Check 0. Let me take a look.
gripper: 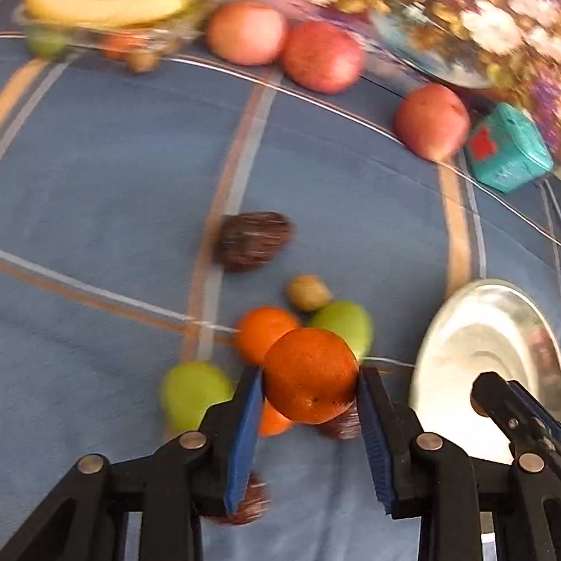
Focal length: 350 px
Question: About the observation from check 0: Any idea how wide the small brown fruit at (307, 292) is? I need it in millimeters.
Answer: 25 mm

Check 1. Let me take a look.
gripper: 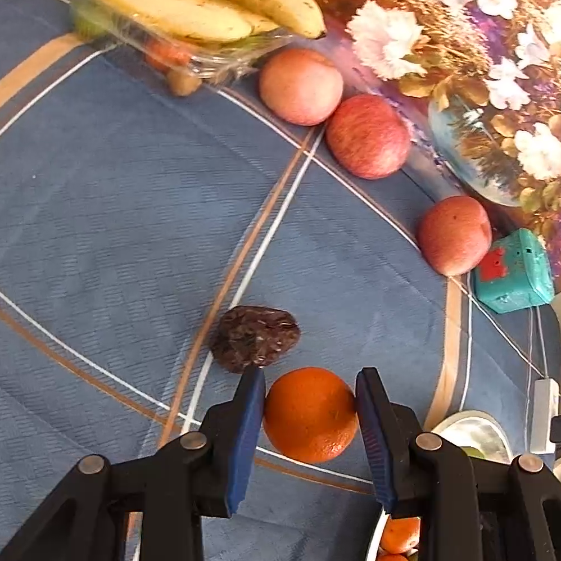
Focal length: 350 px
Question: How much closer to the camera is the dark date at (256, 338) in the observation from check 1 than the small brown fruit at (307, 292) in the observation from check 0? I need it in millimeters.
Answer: 42 mm

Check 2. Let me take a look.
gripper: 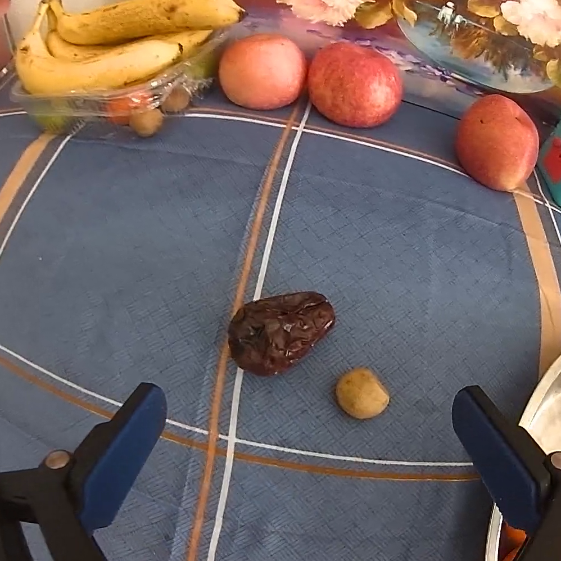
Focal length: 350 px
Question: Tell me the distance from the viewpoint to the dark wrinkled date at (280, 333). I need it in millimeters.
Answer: 155 mm

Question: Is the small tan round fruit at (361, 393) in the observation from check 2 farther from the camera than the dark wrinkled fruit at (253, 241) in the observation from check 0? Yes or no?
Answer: No

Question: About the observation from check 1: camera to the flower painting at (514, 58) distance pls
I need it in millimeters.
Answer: 231 mm

